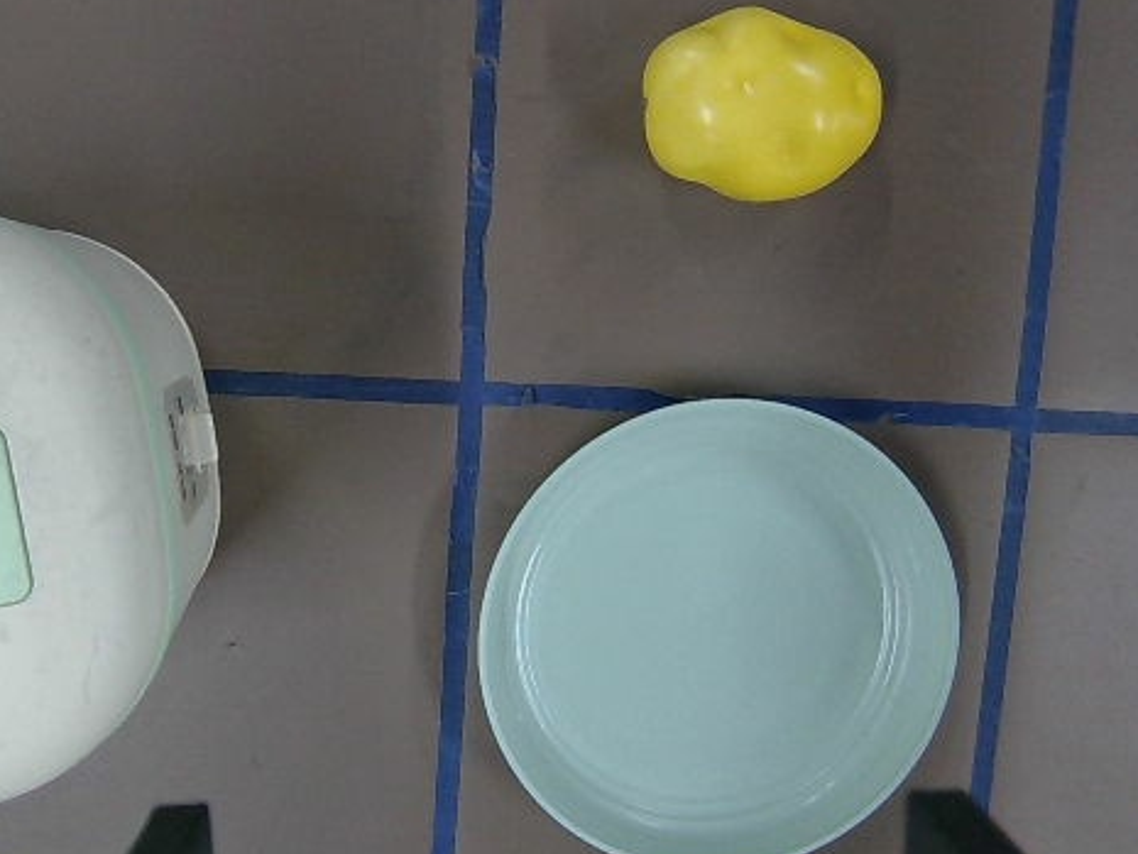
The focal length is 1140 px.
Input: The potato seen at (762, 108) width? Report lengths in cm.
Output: 9.1 cm
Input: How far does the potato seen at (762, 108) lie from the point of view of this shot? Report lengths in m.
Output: 0.418 m
